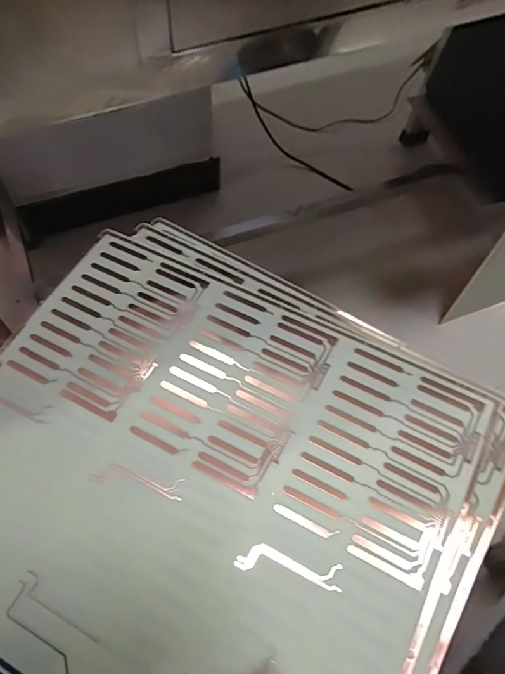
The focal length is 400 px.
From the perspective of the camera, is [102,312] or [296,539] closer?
[296,539]

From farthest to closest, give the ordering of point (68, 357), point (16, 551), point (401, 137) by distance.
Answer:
point (401, 137) > point (68, 357) > point (16, 551)

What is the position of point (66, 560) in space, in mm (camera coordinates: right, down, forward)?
(-163, 195, 299)

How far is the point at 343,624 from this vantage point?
0.29 meters

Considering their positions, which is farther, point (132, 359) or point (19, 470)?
point (132, 359)

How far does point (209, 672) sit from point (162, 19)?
1.773 feet

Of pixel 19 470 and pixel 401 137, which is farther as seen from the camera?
pixel 401 137

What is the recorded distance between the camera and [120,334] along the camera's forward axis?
44.3cm

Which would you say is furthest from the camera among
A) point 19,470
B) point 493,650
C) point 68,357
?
point 493,650

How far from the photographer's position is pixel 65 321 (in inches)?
17.40

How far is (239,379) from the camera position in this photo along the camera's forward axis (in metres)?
0.42

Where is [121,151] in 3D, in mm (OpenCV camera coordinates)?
(-327, -423, 1080)

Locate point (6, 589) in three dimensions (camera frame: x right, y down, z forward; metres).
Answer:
(-0.210, 0.213, 0.280)

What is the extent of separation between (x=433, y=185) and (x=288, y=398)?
3.173 ft

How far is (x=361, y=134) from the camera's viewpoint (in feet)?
4.84

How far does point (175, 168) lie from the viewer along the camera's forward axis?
1185 mm

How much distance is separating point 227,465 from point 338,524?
114 millimetres

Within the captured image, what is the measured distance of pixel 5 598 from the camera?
10.84 inches

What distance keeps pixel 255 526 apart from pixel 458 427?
0.23 meters

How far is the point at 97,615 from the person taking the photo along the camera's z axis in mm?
277

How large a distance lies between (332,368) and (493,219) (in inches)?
37.21

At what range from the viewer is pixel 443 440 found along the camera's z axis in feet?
1.29

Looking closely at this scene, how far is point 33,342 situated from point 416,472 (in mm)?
416
